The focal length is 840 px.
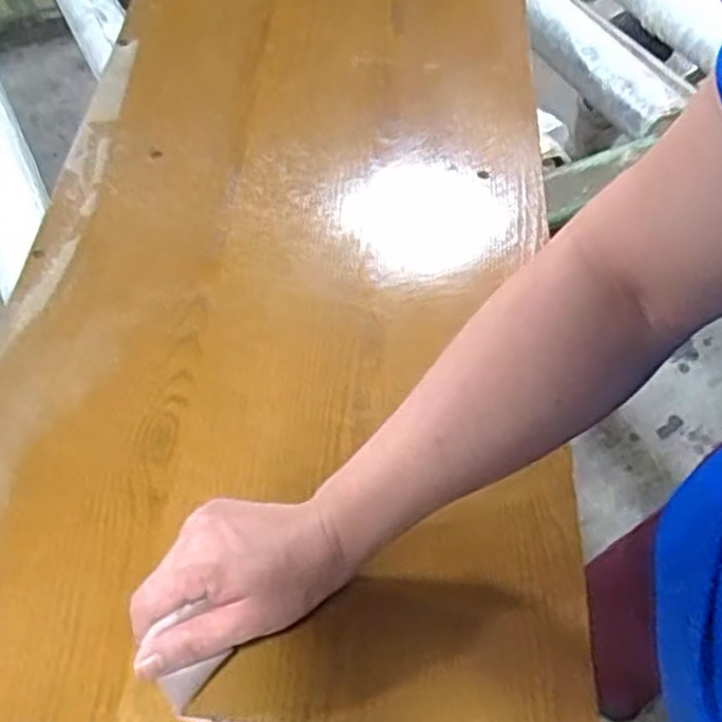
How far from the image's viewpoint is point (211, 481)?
1.718ft

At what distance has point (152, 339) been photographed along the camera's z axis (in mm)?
579

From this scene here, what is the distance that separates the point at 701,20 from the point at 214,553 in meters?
0.787

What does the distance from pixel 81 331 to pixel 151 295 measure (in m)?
0.055

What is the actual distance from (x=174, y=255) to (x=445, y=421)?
0.295 m

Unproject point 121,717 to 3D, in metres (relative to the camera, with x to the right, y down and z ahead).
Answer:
(-0.125, 0.184, 0.444)

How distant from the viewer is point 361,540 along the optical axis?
43.1 cm

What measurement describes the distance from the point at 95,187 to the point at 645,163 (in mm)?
453

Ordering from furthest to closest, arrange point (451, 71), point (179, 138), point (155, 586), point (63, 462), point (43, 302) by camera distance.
point (451, 71) > point (179, 138) > point (43, 302) > point (63, 462) > point (155, 586)

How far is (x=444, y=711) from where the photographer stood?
0.454m

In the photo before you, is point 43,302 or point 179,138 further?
point 179,138

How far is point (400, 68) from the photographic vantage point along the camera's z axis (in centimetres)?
76.3

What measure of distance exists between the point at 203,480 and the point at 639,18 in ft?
2.464

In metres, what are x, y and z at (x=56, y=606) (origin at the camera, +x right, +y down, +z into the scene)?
(-0.172, 0.137, 0.477)

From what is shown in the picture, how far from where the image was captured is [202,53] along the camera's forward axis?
0.779 m

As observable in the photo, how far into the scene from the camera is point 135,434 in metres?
0.538

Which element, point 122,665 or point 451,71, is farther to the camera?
point 451,71

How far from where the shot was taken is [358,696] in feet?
1.495

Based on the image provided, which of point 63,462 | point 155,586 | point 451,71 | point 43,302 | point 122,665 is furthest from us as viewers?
point 451,71

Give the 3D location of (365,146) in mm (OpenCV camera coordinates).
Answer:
(3, -180, 690)

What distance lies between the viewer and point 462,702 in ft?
1.500

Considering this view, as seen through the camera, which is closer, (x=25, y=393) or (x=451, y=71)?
(x=25, y=393)

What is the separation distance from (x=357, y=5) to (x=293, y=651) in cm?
61.8
